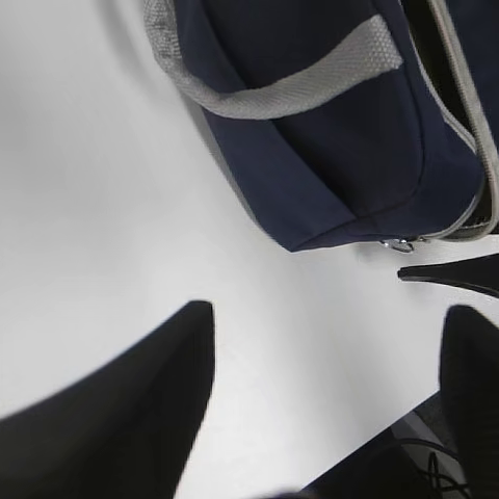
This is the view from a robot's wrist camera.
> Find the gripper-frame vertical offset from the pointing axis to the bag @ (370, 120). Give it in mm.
For the arm to point straight at the bag @ (370, 120), its up/down shift in the end effector's frame is 39 millimeters up.
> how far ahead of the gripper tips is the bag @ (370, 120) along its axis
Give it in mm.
Roughly 121 millimeters ahead of the tips.
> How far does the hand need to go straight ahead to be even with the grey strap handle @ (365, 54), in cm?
Still 10.6 centimeters.
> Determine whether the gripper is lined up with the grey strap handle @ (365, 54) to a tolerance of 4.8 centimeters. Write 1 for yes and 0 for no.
0
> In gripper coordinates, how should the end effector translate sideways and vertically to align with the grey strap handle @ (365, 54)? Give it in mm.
Move 12 millimeters to the right and 66 millimeters up.
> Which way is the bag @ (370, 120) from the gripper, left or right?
I'm going with right.
